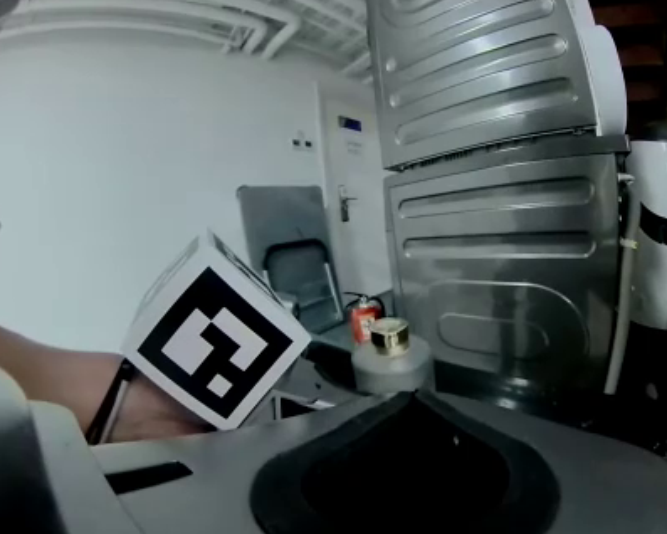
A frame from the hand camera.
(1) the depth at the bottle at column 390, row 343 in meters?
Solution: 0.189 m
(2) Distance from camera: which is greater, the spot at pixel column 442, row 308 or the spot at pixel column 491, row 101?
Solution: the spot at pixel column 442, row 308
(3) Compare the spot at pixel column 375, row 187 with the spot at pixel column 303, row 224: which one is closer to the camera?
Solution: the spot at pixel column 303, row 224
